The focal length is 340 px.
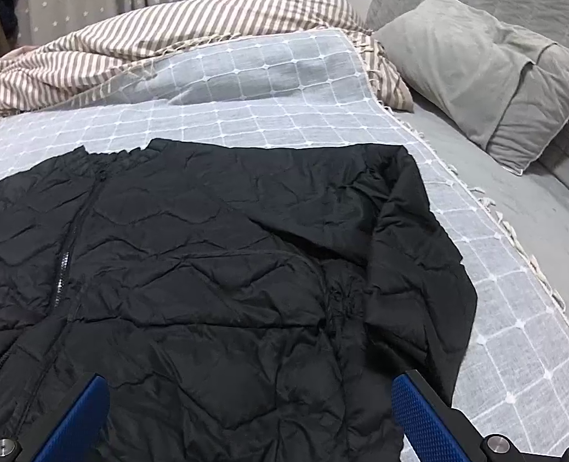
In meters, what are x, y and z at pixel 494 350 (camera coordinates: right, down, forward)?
(0.217, 0.112, 0.280)

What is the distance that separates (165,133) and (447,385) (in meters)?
0.60

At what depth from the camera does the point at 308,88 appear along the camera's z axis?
2.512 feet

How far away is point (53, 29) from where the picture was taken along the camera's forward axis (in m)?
1.51

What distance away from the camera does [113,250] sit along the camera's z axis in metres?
0.32

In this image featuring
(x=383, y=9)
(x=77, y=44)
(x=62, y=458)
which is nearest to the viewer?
(x=62, y=458)

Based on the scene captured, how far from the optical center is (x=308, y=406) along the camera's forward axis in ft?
0.67

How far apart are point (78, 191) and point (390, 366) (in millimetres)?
429

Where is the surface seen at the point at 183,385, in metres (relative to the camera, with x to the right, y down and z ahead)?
(-0.066, 0.100, 0.197)

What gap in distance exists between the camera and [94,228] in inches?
13.29

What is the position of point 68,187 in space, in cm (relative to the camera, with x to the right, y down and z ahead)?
(-30.2, -7.1, 40.6)

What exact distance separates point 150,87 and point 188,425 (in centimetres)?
76.7

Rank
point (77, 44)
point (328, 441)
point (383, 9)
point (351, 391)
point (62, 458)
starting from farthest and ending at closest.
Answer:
point (383, 9)
point (77, 44)
point (351, 391)
point (328, 441)
point (62, 458)

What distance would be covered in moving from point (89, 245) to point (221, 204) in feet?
0.53

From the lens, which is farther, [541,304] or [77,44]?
[77,44]

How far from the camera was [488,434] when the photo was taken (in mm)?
213

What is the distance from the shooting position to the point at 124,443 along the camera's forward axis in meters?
0.14

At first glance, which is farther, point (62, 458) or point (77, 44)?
point (77, 44)

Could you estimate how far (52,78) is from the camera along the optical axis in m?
0.68

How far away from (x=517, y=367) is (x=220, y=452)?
0.30 m

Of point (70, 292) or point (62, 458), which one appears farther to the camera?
point (70, 292)

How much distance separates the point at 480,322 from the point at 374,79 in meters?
0.65

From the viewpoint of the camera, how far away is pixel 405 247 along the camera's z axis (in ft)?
0.93
